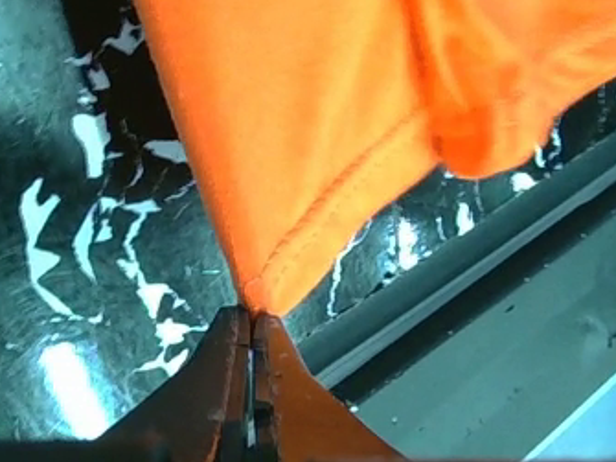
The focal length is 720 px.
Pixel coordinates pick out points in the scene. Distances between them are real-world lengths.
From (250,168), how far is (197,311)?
0.173 ft

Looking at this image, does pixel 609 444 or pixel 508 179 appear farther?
pixel 609 444

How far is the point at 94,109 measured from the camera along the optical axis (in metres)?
0.14

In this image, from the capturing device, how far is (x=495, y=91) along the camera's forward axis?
18.4 centimetres

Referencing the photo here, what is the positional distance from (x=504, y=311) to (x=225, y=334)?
7.68 inches

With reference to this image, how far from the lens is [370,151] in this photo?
0.17 meters

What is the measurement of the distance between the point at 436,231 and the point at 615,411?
0.858ft

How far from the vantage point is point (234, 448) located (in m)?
0.08

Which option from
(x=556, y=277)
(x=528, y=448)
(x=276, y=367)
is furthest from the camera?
(x=528, y=448)

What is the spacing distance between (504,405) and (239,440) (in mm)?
271

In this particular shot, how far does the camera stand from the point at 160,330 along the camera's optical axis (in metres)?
0.18

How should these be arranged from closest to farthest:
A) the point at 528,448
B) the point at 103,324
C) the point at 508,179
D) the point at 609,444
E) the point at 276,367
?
1. the point at 276,367
2. the point at 103,324
3. the point at 508,179
4. the point at 528,448
5. the point at 609,444

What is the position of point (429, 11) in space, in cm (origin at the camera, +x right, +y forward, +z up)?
(2.9, 17.4, 5.3)

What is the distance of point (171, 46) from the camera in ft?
0.43

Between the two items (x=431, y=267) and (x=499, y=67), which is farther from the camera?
(x=431, y=267)

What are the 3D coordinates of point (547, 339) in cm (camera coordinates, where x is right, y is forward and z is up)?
(10.8, 33.1, -4.9)

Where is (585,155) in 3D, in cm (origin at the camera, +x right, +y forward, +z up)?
(11.1, 29.4, 3.0)

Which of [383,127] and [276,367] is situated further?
[383,127]

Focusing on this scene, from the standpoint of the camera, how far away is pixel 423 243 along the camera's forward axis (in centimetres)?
24.0

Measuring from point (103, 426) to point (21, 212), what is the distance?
0.215 feet

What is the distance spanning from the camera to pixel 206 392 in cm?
9.5

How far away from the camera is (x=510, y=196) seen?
26.2 centimetres

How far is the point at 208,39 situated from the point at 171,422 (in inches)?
3.10
